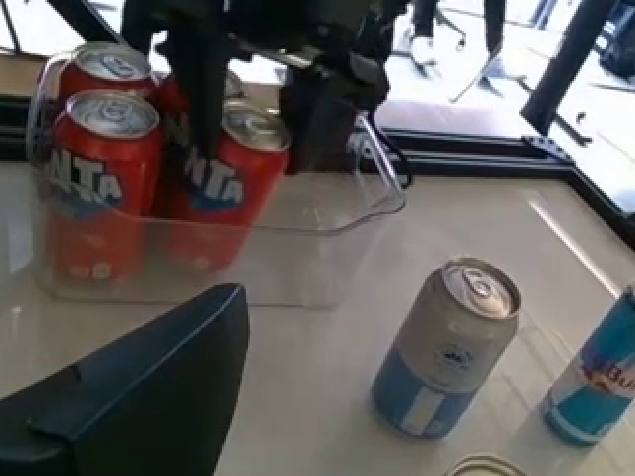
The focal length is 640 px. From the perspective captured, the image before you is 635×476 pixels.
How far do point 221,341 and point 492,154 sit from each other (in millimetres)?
808

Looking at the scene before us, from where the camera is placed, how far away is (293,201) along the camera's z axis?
627mm

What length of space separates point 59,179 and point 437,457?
30.6cm

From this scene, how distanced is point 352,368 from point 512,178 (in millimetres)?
433

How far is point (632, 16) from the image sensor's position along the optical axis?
4198mm

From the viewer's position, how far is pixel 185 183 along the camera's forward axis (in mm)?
438

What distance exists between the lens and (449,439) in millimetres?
456

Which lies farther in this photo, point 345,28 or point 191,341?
point 345,28

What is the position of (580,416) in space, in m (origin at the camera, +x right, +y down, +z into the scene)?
(0.196, 0.132, 0.463)

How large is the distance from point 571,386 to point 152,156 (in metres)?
0.34

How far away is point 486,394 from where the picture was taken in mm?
500

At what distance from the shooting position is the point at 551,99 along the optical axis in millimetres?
2924

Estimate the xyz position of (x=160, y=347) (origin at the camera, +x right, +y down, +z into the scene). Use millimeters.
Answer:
(-19, 13, 83)

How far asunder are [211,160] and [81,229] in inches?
3.69

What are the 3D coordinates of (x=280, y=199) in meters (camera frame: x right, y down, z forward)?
(-0.034, -0.038, 0.624)

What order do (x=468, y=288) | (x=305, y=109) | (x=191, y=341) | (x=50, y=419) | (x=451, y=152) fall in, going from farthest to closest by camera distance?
1. (x=451, y=152)
2. (x=305, y=109)
3. (x=468, y=288)
4. (x=191, y=341)
5. (x=50, y=419)

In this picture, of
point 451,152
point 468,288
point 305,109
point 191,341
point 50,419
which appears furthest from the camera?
point 451,152

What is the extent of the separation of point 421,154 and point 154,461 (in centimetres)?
72.1

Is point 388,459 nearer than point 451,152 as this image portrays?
Yes

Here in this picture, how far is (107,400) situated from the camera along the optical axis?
2.73 inches

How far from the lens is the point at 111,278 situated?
1.498ft

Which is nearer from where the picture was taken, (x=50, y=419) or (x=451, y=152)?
(x=50, y=419)

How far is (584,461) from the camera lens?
0.47 meters
